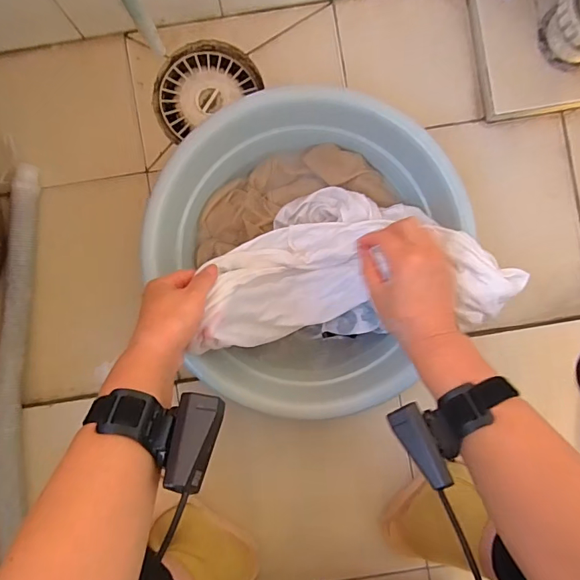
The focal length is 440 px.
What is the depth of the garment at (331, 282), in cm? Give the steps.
Endpoints: (205, 312), (529, 275)
Physical size: about 37.4 cm
Size in the image = sqrt((529 - 205)^2 + (312 - 275)^2) = 326 px
Distance from the camera = focal length * physical size / size in the image = 440 * 37.4 / 326 = 50.5 cm
